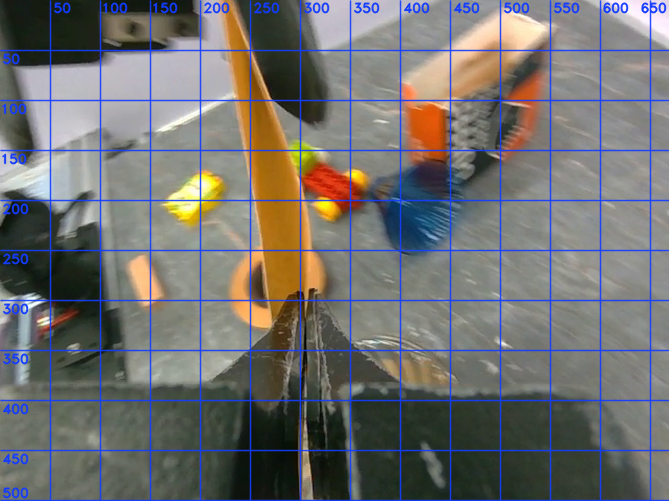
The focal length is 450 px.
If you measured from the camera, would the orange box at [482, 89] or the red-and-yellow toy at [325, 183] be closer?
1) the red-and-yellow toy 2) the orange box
2) the orange box
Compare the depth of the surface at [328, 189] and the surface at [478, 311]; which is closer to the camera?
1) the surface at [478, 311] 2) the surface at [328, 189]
1) the surface at [478, 311]
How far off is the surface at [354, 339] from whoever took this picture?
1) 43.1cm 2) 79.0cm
1) 43.1cm
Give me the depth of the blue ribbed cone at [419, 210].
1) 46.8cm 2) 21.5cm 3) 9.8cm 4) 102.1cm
1) 46.8cm
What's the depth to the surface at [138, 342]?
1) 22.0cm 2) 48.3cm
2) 48.3cm
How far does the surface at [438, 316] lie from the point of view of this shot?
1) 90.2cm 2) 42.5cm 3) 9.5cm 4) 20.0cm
2) 42.5cm
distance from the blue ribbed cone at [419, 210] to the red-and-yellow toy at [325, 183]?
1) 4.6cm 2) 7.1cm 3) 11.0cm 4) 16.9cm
3) 11.0cm
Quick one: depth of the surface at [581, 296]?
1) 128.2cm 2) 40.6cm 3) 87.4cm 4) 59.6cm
2) 40.6cm
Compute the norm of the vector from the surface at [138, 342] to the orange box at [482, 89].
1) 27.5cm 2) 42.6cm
2) 42.6cm
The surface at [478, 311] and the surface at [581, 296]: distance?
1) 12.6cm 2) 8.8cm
2) 8.8cm
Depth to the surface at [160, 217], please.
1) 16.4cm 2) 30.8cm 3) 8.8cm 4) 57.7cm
4) 57.7cm
